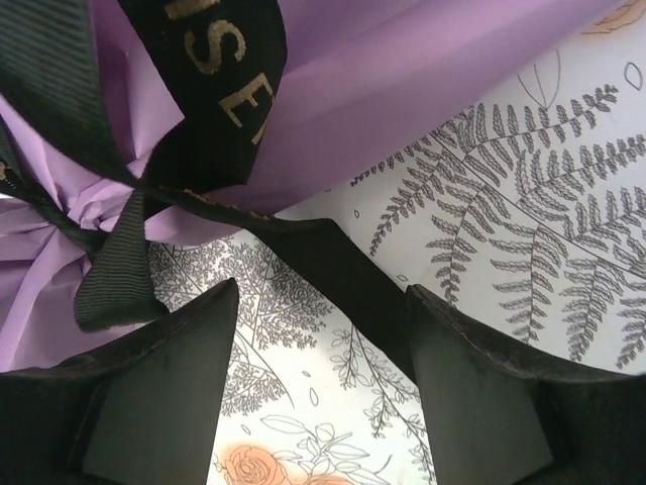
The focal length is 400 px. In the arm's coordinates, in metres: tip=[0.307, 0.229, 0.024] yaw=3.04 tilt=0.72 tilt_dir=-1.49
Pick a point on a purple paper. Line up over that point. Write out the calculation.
Purple paper: at (380, 70)
Where the gripper would land: (325, 283)
Gap right in the picture ≈ 0.021 m
Gap up in the picture ≈ 0.072 m
Picture right, in the arm's axes = (cos(yaw), sin(yaw)) = (cos(3.04), sin(3.04)) = (-0.995, 0.101)
Picture up, in the arm's axes = (-sin(yaw), cos(yaw)) = (-0.101, -0.995)
Move = gap right · picture right + gap up · picture up = 0.021 · (-0.995, 0.101) + 0.072 · (-0.101, -0.995) = (-0.028, -0.070) m
Target = tip + move = (0.307, 0.229) + (-0.028, -0.070) = (0.279, 0.159) m
Length of the move = √((-0.028)² + (-0.070)²) = 0.075 m
Lined up to begin with (within 0.02 m)? 0.075 ≥ 0.02, so no
